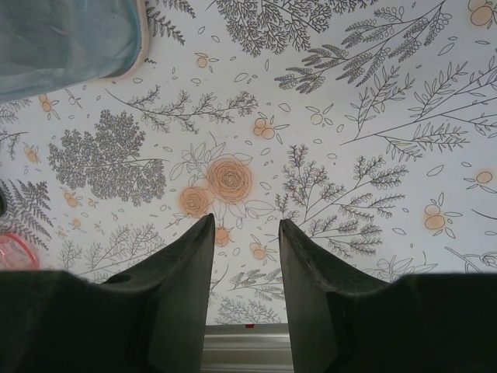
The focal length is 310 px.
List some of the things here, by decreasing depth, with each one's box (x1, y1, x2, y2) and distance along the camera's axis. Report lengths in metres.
1. red plastic object: [0, 233, 40, 270], 0.365 m
2. clear blue plastic container: [0, 0, 142, 103], 0.146 m

